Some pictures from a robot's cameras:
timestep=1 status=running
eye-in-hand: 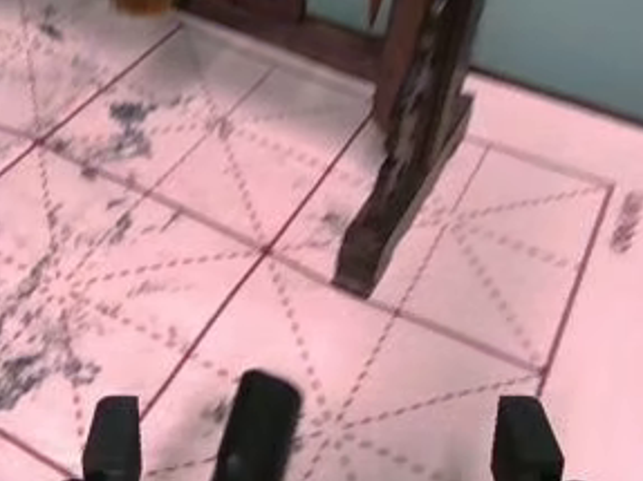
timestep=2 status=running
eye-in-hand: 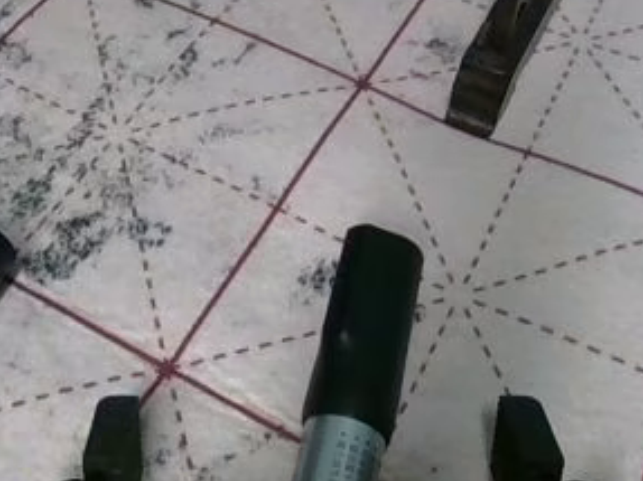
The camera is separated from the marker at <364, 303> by 18.9 centimeters.
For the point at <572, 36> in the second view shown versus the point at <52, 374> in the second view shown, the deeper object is the point at <572, 36> in the second view shown.
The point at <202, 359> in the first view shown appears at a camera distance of 27.7 centimeters.
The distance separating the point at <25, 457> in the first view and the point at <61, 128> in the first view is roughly 14.0 centimeters.
